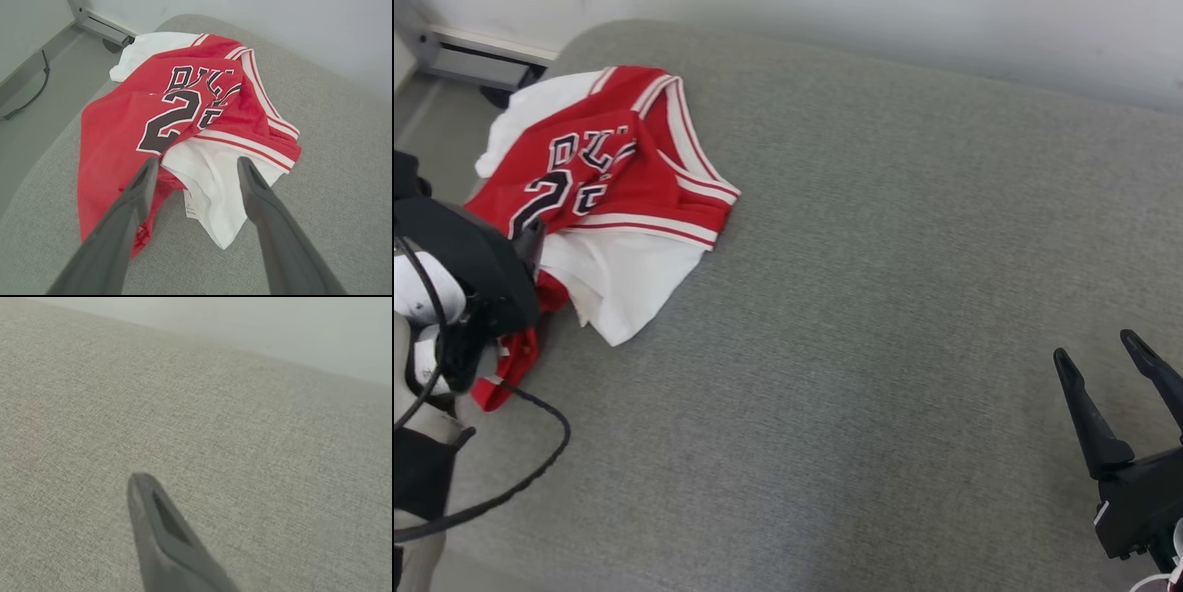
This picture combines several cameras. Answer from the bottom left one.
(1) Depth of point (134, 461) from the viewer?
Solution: About 220mm from the camera.
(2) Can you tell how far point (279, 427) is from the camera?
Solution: It's 261mm away.
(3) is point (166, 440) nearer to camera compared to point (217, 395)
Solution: Yes
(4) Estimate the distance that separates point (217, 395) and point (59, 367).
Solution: Around 102mm.
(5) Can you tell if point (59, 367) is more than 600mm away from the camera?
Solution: No
